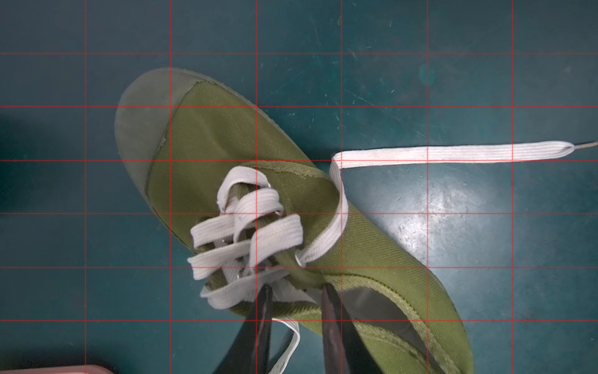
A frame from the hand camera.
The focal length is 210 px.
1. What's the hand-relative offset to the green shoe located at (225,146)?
46 millimeters to the left, 45 millimeters up and 70 millimeters forward
